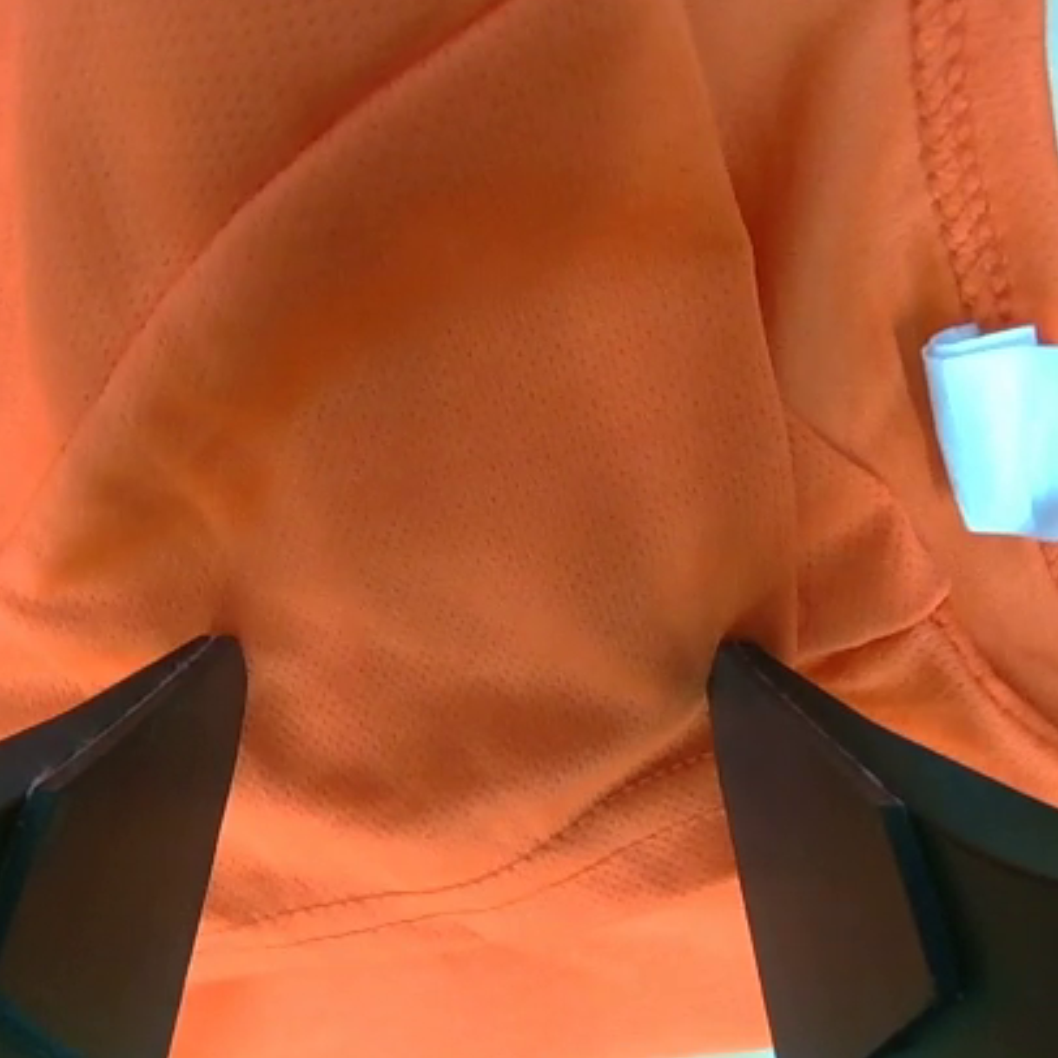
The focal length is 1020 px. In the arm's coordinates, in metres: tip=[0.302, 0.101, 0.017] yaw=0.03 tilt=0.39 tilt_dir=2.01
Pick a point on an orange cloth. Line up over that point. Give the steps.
Orange cloth: pixel (418, 306)
Going straight down, the gripper lands at: (469, 669)
Error right in the image ≈ -0.006 m
Error up in the image ≈ 0.053 m
Image right, in the arm's axes = (cos(yaw), sin(yaw)) = (cos(0.03), sin(0.03)) = (1.000, 0.030)
Image up, in the arm's axes = (-sin(yaw), cos(yaw)) = (-0.030, 1.000)
Move = error right × image right + error up × image up = -0.006 × (1.000, 0.030) + 0.053 × (-0.030, 1.000) = (-0.008, 0.053) m
Target = tip + move = (0.302, 0.101) + (-0.008, 0.053) = (0.294, 0.154) m
Distance to move = √((-0.008)² + 0.053²) = 0.054 m
Lined up to begin with (within 0.02 m)? 0.054 ≥ 0.02, so no
